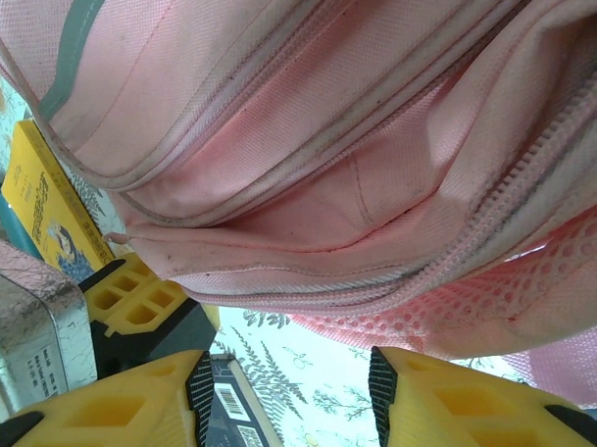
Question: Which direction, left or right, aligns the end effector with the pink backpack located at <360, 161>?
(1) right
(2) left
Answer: (1)

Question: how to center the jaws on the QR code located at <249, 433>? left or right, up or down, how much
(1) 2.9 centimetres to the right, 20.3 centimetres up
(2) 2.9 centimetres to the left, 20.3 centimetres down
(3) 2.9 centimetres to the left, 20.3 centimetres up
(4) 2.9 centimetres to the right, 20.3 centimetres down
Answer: (2)

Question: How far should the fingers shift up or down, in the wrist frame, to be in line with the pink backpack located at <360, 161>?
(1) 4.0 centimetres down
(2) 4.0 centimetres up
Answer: (2)

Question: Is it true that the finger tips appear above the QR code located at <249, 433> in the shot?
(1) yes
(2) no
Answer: (1)

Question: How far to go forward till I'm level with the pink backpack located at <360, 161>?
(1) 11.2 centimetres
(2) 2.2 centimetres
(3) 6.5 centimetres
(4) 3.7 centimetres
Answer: (4)

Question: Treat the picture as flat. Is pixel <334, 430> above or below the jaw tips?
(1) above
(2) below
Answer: (2)

